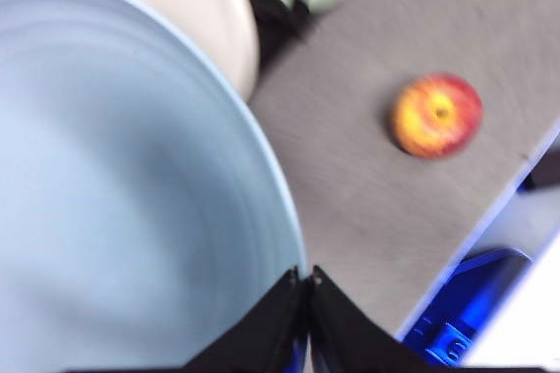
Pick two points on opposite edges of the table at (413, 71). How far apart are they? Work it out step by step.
True span ≈ 24.4 cm
Opposite edges: (338, 11), (529, 164)
Span in the image = √((529 − 338)² + (164 − 11)²) = 245 px
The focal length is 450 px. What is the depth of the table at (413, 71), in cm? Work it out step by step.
Distance = focal length × true span ÷ span in the image = 450 × 24.4 ÷ 245 = 44.8 cm
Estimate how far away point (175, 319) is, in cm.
18.1
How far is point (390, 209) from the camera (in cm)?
40.8
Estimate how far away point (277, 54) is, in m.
0.468
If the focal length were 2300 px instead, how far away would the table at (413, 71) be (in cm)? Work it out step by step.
Distance = focal length × true span ÷ span in the image = 2300 × 24.4 ÷ 245 = 229.1 cm
